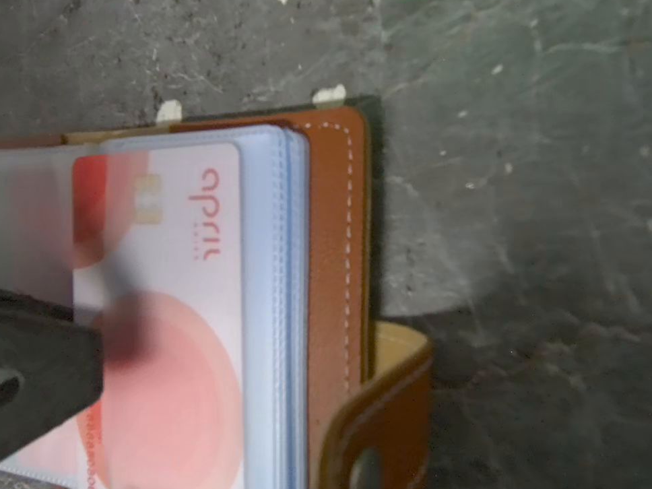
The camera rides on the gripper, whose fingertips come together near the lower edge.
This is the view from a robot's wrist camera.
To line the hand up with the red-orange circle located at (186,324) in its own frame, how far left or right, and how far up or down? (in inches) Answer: 1.5 in left / 0.8 in up.
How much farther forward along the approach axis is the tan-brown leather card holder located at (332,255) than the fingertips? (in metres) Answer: Around 0.019 m.
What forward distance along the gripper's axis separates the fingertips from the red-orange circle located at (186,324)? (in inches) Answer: Around 0.9 in.
